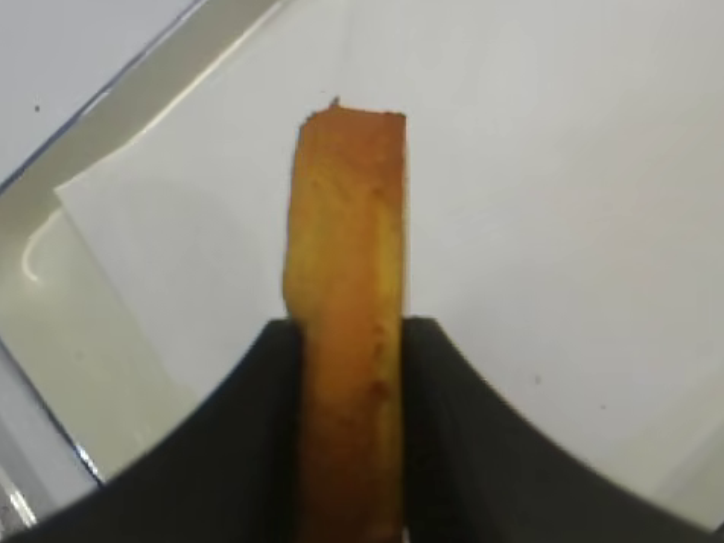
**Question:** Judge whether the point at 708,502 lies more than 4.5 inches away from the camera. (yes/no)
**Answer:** yes

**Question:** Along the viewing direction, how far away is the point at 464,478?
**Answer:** 2.9 inches

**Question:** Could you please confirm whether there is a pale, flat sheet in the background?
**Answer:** Yes, there is

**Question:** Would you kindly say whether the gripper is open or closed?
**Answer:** Closed on an object

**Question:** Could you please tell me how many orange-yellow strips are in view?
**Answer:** Just one

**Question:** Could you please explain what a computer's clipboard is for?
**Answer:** It temporarily holds copied or cut content so that you can paste it elsewhere.

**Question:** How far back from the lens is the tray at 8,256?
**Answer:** 11.6 inches

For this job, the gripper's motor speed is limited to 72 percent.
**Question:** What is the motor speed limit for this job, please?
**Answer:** 72 percent

